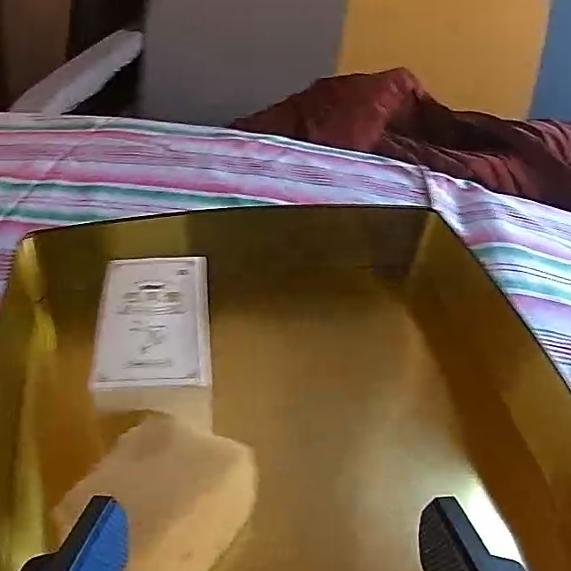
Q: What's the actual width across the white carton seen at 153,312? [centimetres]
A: 5.3 cm
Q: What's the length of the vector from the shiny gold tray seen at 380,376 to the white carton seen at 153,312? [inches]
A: 5.2 in
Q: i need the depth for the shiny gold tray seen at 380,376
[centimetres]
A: 30.9 cm
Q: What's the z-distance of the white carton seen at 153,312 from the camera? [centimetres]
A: 25.7 cm
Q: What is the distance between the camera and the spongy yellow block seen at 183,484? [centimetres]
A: 19.6 cm
